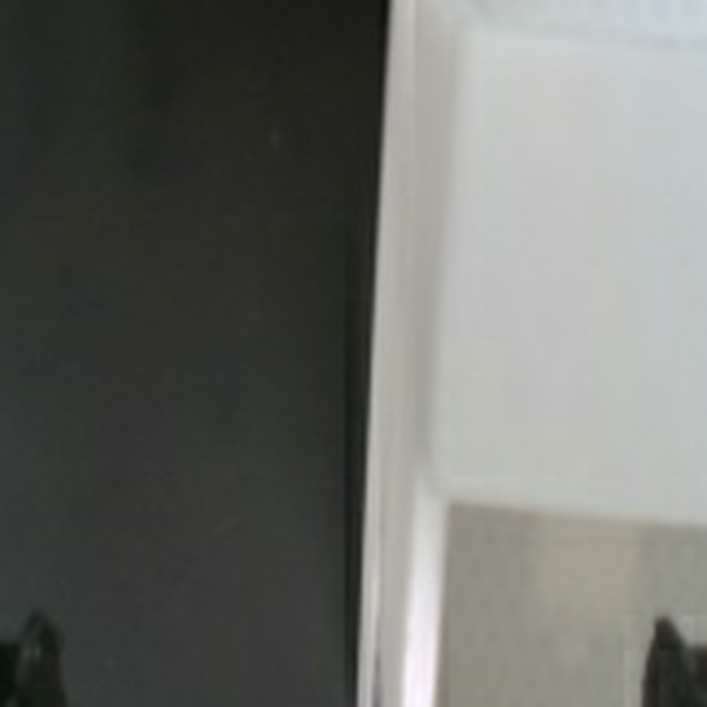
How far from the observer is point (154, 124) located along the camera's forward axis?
16.6 centimetres

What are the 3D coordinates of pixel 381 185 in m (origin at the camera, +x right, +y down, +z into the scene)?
(0.007, -0.023, 0.170)

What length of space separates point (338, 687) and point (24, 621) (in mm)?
90

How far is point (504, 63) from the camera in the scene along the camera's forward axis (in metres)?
0.068

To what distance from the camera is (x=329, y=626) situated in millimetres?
195

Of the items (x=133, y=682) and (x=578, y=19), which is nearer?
(x=578, y=19)

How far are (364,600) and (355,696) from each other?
1.8 centimetres

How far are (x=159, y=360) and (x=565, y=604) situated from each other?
11.5cm

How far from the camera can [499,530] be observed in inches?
7.36

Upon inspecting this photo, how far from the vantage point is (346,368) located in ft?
0.588

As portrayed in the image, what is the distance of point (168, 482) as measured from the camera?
0.185m

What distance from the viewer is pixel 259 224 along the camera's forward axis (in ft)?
0.562

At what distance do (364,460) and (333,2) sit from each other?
0.221 ft

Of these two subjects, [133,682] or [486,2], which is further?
[133,682]

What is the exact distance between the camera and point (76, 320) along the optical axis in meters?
0.175

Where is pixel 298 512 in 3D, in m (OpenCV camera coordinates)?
(-0.015, 0.024, 0.188)

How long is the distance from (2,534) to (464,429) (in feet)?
0.522

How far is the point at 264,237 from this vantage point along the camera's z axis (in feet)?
0.565

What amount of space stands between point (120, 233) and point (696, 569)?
6.25 inches

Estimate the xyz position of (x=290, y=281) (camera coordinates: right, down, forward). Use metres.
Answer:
(-0.016, -0.010, 0.174)
